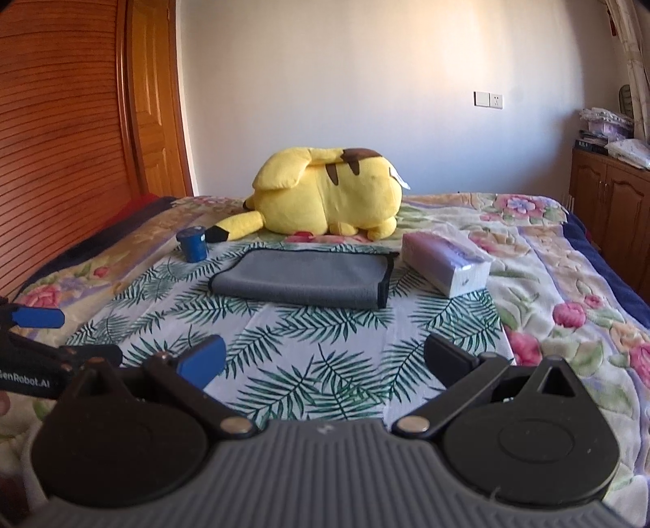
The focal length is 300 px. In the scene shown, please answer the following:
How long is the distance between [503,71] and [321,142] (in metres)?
1.141

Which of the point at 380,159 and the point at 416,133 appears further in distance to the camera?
the point at 416,133

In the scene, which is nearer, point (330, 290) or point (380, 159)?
point (330, 290)

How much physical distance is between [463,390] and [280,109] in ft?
5.928

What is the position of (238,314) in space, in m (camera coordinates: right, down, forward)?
(-0.130, 0.072, 0.432)

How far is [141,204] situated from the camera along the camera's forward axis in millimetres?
895

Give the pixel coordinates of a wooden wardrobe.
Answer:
[61, 134]

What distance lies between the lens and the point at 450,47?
46.91 inches

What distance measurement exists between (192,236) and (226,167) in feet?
4.706

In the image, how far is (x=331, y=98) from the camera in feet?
4.884

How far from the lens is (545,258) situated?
1.824ft

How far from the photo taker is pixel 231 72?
150.9 centimetres

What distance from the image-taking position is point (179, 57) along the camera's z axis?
1475 millimetres

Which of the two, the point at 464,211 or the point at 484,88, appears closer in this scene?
the point at 464,211

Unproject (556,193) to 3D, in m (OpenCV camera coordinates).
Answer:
(1.378, -0.432, 1.369)

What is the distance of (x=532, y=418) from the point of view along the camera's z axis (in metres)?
0.049

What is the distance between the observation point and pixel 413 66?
130.0 centimetres

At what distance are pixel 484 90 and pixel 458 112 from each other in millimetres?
211
